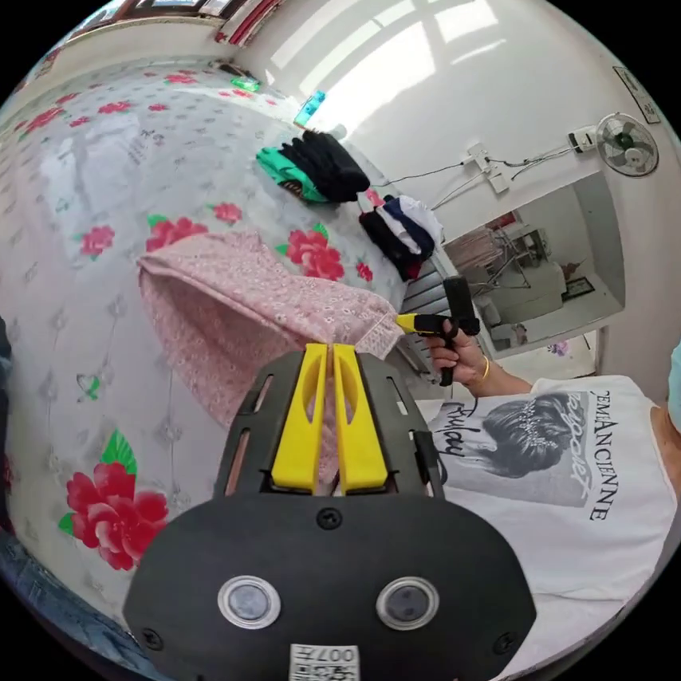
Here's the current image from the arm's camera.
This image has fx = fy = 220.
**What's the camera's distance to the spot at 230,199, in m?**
0.536 m

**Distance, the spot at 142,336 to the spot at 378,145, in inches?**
73.3 in

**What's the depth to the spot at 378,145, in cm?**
128.8 cm

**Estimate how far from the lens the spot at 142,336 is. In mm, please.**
309 mm

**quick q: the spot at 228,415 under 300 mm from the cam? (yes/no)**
no

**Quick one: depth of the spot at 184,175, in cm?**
44.8 cm

